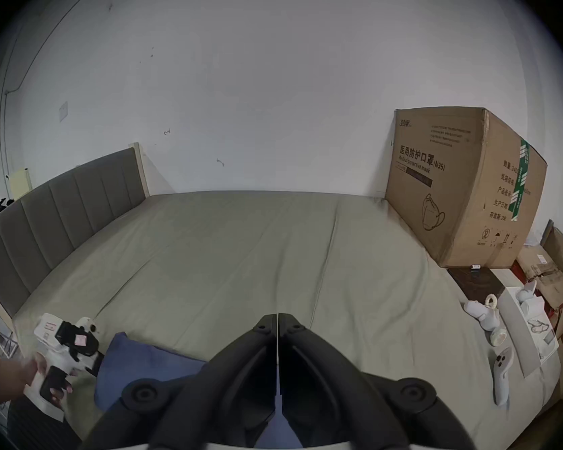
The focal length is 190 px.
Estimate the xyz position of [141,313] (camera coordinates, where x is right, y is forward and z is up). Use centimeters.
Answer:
(-31.7, 32.2, -19.6)

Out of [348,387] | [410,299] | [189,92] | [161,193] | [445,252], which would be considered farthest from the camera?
[161,193]

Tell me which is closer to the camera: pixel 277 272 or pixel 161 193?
pixel 277 272

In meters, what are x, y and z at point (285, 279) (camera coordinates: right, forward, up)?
(0.009, 0.439, -0.130)

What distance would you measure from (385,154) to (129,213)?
4.657 feet

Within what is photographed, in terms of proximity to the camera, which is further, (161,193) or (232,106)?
(161,193)

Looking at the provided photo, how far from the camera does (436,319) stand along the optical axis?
11.93 inches

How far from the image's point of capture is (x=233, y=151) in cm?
96.4

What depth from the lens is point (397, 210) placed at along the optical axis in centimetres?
82.4

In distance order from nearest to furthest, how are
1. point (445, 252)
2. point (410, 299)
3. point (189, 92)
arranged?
1. point (410, 299)
2. point (445, 252)
3. point (189, 92)

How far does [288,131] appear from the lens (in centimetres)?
89.2

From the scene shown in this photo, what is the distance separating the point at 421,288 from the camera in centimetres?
39.0

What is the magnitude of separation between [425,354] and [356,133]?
942mm

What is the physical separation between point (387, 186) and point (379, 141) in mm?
248

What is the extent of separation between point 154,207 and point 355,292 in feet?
3.39

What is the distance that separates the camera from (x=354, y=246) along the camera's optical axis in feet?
1.84

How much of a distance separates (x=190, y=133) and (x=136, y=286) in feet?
2.86

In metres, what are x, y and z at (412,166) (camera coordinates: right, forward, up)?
(0.561, 0.679, 0.258)

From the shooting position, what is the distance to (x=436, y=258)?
0.49 metres

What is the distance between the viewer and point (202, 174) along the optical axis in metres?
1.04

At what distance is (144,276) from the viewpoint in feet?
1.41

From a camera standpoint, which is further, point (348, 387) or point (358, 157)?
point (358, 157)

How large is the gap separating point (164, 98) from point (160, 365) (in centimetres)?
124.6
